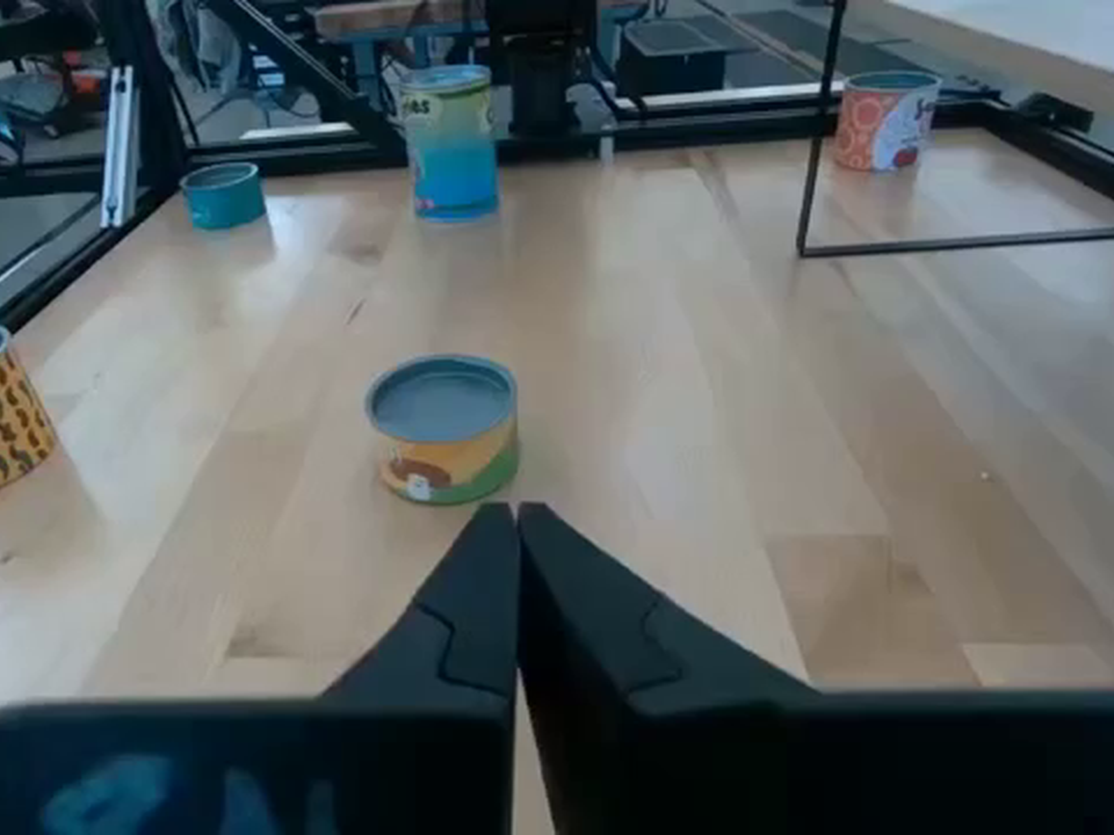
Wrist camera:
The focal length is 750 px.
**From the camera, how far is the blue-labelled can located at column 444, row 93?**
52.0 centimeters

**Ignore everything else; how wide is the blue-labelled can located at column 444, row 93?**
6.2 centimeters

**Guess the length of the blue-labelled can located at column 444, row 93.**
10.6 centimeters

